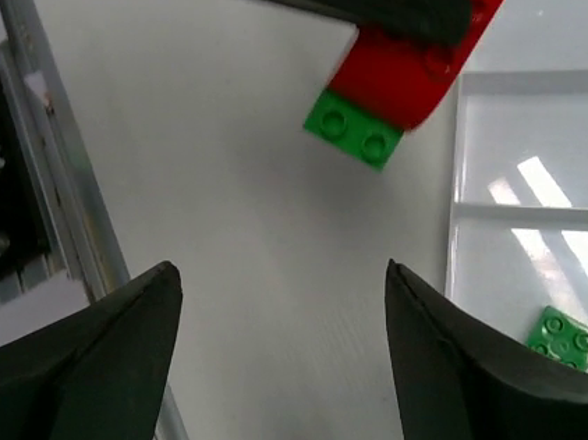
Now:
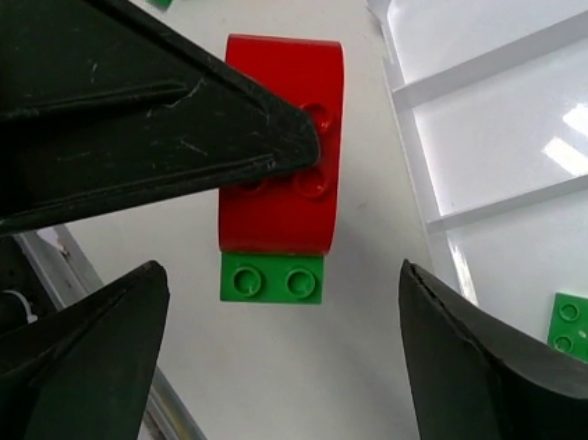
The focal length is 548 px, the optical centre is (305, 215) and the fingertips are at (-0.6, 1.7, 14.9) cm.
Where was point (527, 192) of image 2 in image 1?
[552, 207]
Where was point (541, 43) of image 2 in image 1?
out of view
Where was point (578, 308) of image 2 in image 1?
[564, 324]
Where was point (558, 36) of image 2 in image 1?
out of view
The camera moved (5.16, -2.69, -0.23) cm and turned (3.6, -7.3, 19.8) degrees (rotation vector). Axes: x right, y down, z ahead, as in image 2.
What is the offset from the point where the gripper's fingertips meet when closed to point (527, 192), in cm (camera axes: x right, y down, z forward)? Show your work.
Same point in image 1: (552, 207)
Lens distortion: small
With the camera's turn undone = (552, 207) rotated by (-3.6, 7.3, -19.8) degrees = (626, 140)
Shift in x = 626 − 527 = 99 px
Pixels from centre = 626 − 305 = 321 px
Depth = (focal length × move right − pixels from centre × move ahead) ÷ shift = (548 × 5.16 − 321 × (-0.23)) ÷ 99 = (2827.68 − (-73.83)) ÷ 99 = 2901.51 ÷ 99 = 29.3 cm
Right of the camera = (x − centre x) × depth ÷ focal length = (527 − 305) × 29.3 ÷ 548 = 11.9 cm
Down from the camera = (y − centre y) × depth ÷ focal length = (192 − 215) × 29.3 ÷ 548 = -1.2 cm
Offset = (right, down, depth) − fingertips = (11.9, -1.2, 29.3) − (-0.6, 1.7, 14.9) = (12.5, -2.9, 14.4) cm
Would closing now pinch that exact spot? no
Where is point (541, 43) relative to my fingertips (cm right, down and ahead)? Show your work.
Same point in image 1: out of view, so can't triangulate
Estimated depth ≈ 29.8 cm
Right of the camera ≈ 13.0 cm
Down from the camera ≈ -9.4 cm
Offset = (right, down, depth) − fingertips = (13.0, -9.4, 29.8) − (-0.6, 1.7, 14.9) = (13.6, -11.1, 14.9) cm
Would closing now pinch that exact spot? no
